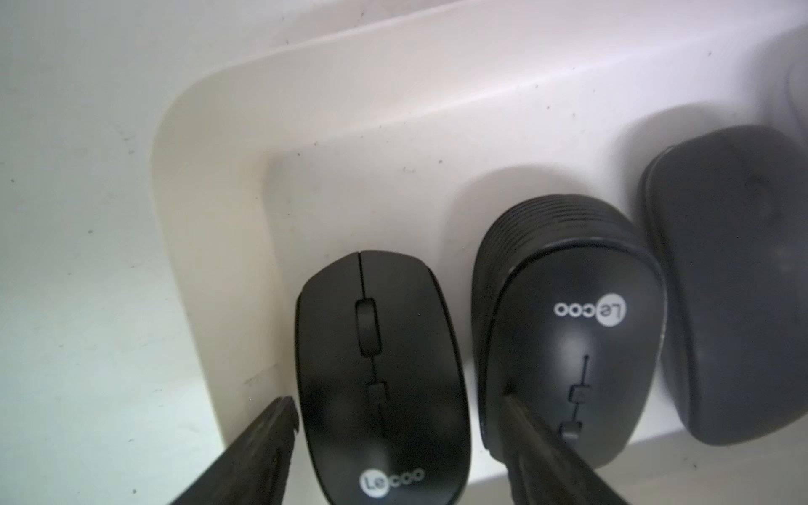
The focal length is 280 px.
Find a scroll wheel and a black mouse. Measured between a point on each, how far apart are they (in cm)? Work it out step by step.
Scroll wheel: at (366, 306), depth ≈ 9.3 cm
Black mouse: at (380, 370), depth ≈ 8.8 cm
Difference in the image plane ≈ 1.9 cm
Depth difference = 9.3 − 8.8 = 0.5 cm
Distance = √(difference in the image plane² + depth difference²) = √(1.9² + 0.5²) = 2.0 cm
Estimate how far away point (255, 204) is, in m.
0.11
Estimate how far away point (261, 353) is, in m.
0.10
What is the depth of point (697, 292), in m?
0.10
